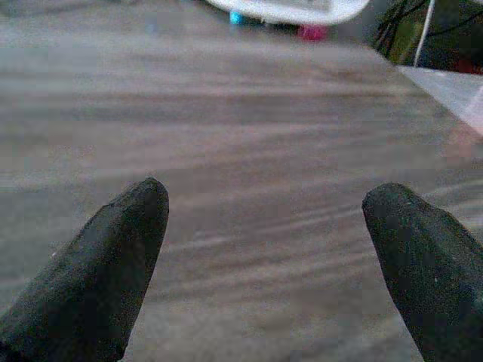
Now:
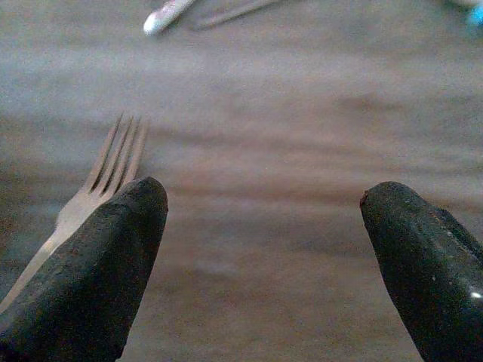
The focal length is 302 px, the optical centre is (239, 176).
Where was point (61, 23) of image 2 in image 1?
out of view
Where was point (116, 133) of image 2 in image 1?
out of view
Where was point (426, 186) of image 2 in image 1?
[166, 79]
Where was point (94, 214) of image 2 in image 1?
on the gripper
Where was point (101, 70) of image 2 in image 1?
out of view
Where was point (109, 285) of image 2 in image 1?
on the gripper
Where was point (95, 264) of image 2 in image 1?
on the gripper
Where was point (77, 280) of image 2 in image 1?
on the gripper
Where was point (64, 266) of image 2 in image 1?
on the gripper
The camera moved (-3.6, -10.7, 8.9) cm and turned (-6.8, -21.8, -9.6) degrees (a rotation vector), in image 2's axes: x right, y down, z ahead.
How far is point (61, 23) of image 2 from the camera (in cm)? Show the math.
Match in image 1: out of view, so can't triangulate
Depth by eye ≈ 23.2 cm
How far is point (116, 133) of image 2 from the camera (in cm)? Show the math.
Match in image 1: out of view, so can't triangulate
Depth by eye ≈ 15.5 cm
